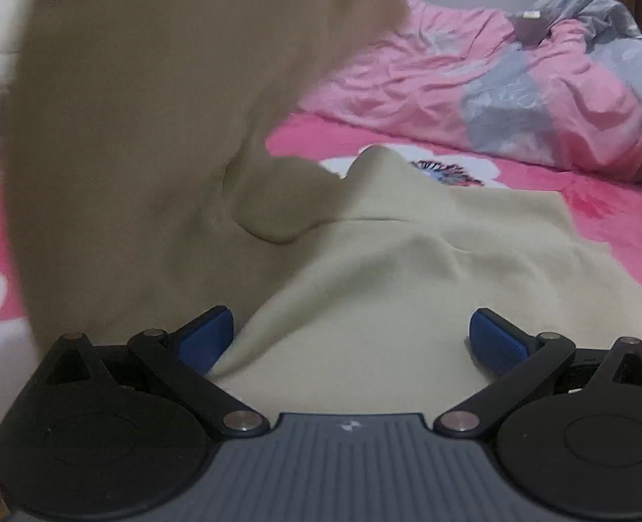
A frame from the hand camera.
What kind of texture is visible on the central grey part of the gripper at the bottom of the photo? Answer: The surface is covered with narrow parallel ridges.
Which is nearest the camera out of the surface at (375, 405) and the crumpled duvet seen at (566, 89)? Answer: the surface at (375, 405)
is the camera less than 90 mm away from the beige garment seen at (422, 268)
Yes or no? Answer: no
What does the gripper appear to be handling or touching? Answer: It appears to be handling a piece of plain beige fabric.
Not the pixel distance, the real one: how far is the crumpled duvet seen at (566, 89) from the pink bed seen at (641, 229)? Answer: around 266 mm
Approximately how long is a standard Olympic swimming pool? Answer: 50 metres
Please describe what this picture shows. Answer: A black and grey gripper with blue pads is positioned at a piece of beige fabric, with bright pink patterned bedding and a crumpled pink and grey cover behind it.
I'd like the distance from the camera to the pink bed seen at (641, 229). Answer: around 305 mm
